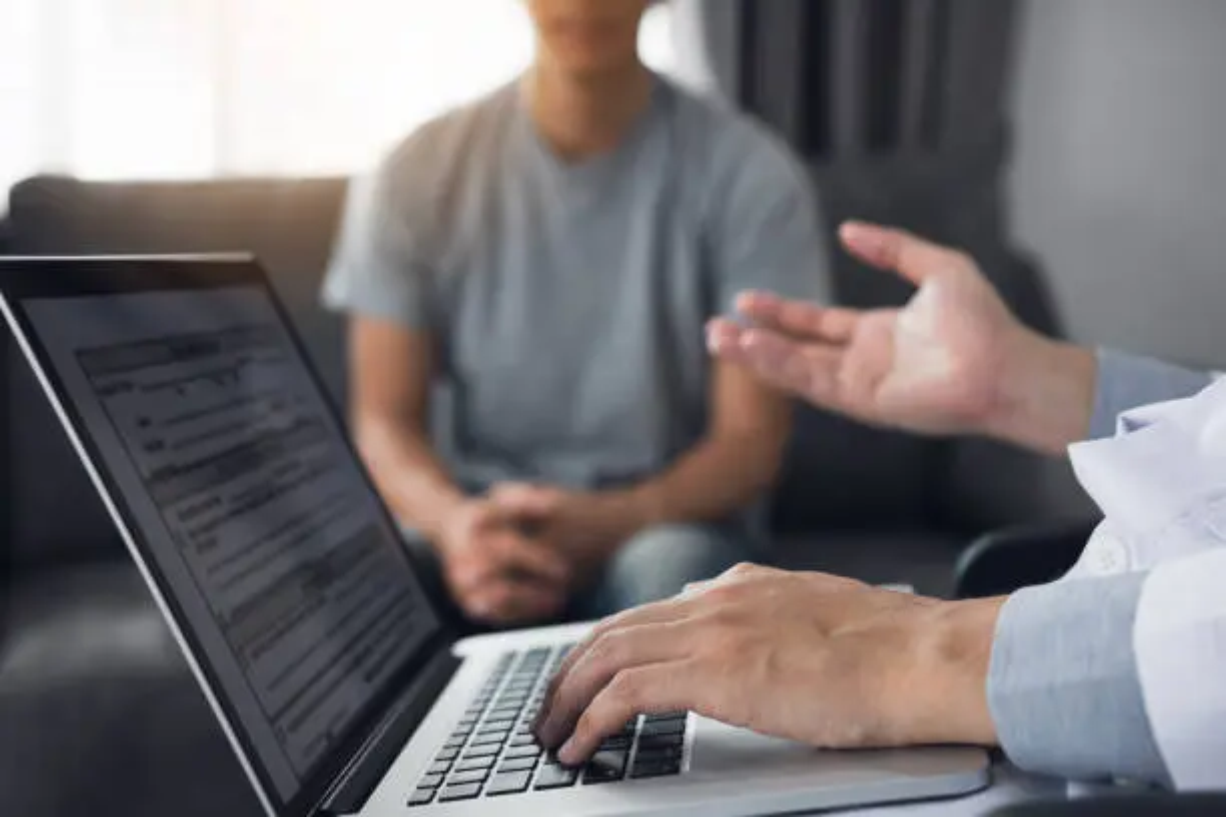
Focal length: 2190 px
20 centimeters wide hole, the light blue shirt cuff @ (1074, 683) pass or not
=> yes
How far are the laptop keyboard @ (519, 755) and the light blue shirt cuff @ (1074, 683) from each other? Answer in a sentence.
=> The segment joining the laptop keyboard @ (519, 755) and the light blue shirt cuff @ (1074, 683) has a length of 25.4 centimeters.
